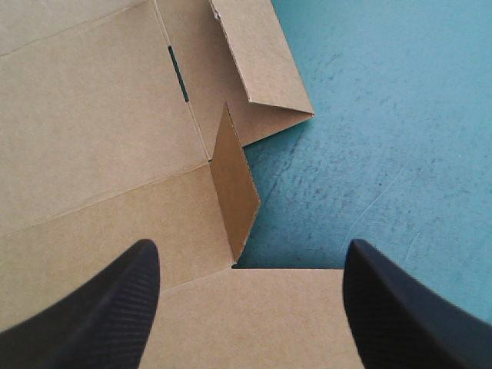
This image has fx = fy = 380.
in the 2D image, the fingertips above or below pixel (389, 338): above
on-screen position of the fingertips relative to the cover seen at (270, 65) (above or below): below
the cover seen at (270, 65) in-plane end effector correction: right by 1.7 cm / up by 4.4 cm
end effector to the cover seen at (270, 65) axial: 18.6 cm
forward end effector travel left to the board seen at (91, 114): 25.5 cm
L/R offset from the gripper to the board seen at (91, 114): left by 14.8 cm
